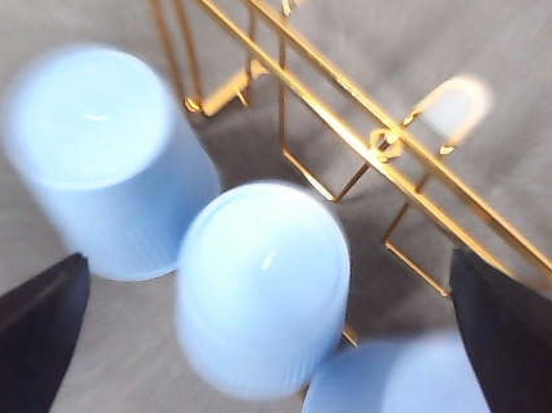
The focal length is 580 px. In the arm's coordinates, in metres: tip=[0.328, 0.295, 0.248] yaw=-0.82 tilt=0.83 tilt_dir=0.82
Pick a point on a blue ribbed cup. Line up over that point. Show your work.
Blue ribbed cup: pixel (263, 273)
Where the gripper would land: (283, 316)
Offset right in the image: about -0.007 m
Offset up in the image: about 0.013 m
Image right, in the arm's axes = (cos(yaw), sin(yaw)) = (cos(-0.82), sin(-0.82)) = (0.682, -0.731)
Image up, in the arm's axes = (-sin(yaw), cos(yaw)) = (0.731, 0.682)
Move = offset right * image right + offset up * image up = -0.007 * (0.682, -0.731) + 0.013 * (0.731, 0.682) = (0.005, 0.014) m
New position = tip + move = (0.328, 0.295) + (0.005, 0.014) = (0.333, 0.309) m
Length of the move = sqrt(0.005^2 + 0.014^2) = 0.015 m
Lined up before the move (within 0.02 m)? 0.015 < 0.02, so yes
